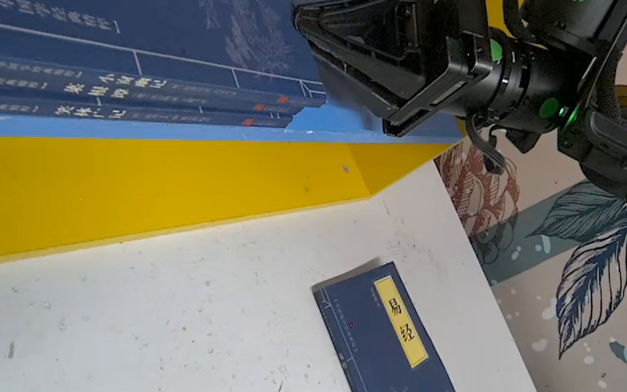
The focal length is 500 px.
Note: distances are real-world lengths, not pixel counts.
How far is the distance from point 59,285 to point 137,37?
17.9 centimetres

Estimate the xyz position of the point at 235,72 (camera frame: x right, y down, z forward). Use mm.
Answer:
(-34, -53, 238)

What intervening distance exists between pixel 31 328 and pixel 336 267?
290mm

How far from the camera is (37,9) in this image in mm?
172

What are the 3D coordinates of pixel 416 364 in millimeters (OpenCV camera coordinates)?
(110, 165, 518)

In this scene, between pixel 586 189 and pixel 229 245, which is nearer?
pixel 229 245

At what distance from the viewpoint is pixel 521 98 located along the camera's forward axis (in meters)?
0.325

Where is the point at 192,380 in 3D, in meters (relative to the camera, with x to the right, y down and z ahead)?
(-0.080, 0.117, 0.350)

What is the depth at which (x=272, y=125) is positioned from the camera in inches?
11.25

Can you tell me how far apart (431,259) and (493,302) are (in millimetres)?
173

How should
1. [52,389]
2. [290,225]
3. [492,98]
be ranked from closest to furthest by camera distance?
[52,389], [492,98], [290,225]

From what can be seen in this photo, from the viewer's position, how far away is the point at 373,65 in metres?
0.295

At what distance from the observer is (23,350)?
11.37 inches

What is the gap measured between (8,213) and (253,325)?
0.185 meters

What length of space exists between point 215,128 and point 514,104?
196 millimetres

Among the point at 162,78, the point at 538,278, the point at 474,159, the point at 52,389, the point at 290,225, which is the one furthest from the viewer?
the point at 474,159

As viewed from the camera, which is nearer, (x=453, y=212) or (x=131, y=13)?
(x=131, y=13)

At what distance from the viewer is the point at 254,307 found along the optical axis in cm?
41.8

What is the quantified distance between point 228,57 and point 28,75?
89 millimetres

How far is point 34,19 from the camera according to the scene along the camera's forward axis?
0.170 metres

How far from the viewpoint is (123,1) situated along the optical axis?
0.202 meters

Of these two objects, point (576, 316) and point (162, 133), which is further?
point (576, 316)

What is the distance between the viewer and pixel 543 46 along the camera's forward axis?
0.334 m
